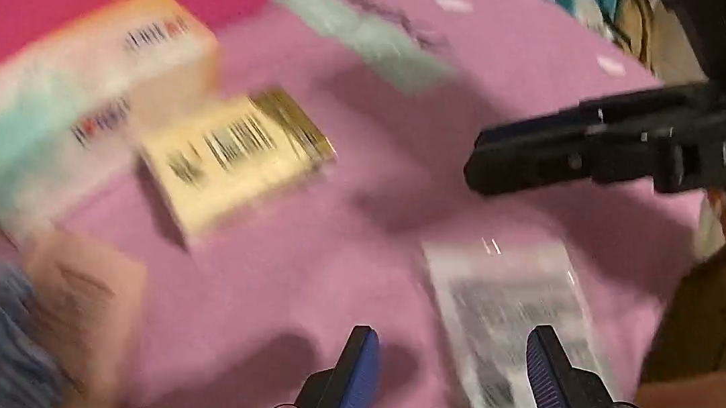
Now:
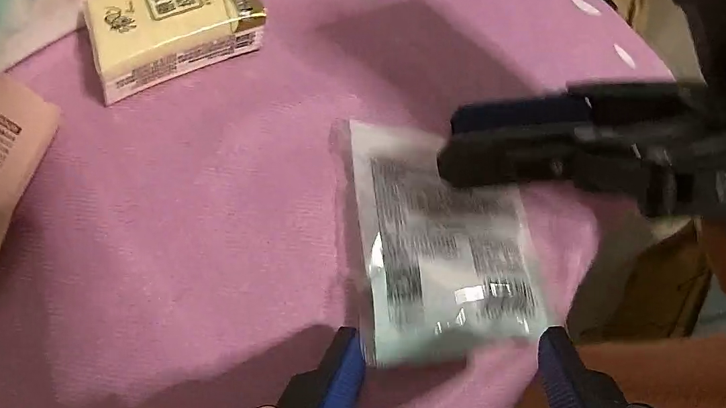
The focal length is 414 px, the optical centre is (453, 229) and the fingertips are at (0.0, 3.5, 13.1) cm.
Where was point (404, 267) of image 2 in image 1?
[495, 379]
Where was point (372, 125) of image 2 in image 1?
[446, 247]
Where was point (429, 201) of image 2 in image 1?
[508, 317]
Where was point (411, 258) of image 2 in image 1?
[500, 370]
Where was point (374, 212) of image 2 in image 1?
[461, 332]
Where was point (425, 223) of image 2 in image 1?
[507, 336]
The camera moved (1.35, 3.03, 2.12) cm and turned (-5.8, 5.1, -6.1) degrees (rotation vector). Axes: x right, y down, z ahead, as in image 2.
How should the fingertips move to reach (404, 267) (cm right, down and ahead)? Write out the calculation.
In image 1: (495, 379)
Lens distortion: too large to triangulate
Estimated depth ≈ 13.6 cm
Right of the camera = (x − centre x) × depth / focal length = (404 − 453) × 13.6 / 414 = -1.6 cm
Down from the camera = (y − centre y) × depth / focal length = (267 − 229) × 13.6 / 414 = 1.2 cm
From the fingertips = (right, down, depth) − fingertips = (-1.6, 1.2, 13.6) − (0.0, 3.5, 13.1) = (-1.6, -2.3, 0.5) cm
Would closing now pinch that exact spot? no
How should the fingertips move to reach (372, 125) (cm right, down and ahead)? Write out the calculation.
In image 1: (446, 247)
Lens distortion: small
Corrected for the turn = (446, 247) rotated by (5.8, -5.1, 6.1) degrees = (409, 202)
Parallax in y = 202 − 125 = 77 px
Pixels from centre = 202 − 229 = -27 px
Depth = (focal length × move down − pixels from centre × move ahead) / parallax = (414 × 3.03 − (-27) × 2.12) / 77 = (1254.42 − (-57.24)) / 77 = 1311.66 / 77 = 17.0 cm
Right of the camera = (x − centre x) × depth / focal length = (372 − 453) × 17.0 / 414 = -3.3 cm
Down from the camera = (y − centre y) × depth / focal length = (125 − 229) × 17.0 / 414 = -4.3 cm
From the fingertips = (right, down, depth) − fingertips = (-3.3, -4.3, 17.0) − (0.0, 3.5, 13.1) = (-3.3, -7.8, 3.9) cm
Would closing now pinch that exact spot? no
